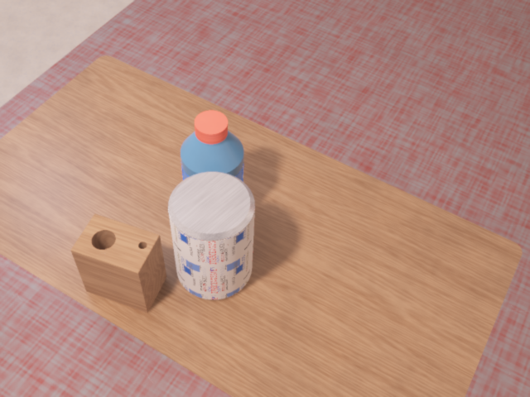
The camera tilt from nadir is 38°.
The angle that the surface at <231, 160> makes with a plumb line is 34°.
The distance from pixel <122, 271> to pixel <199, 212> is 9 cm.
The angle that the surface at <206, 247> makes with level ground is 90°.
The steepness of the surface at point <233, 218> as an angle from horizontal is 0°.
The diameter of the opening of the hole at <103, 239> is 2 cm.
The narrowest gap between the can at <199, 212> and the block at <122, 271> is 1 cm.
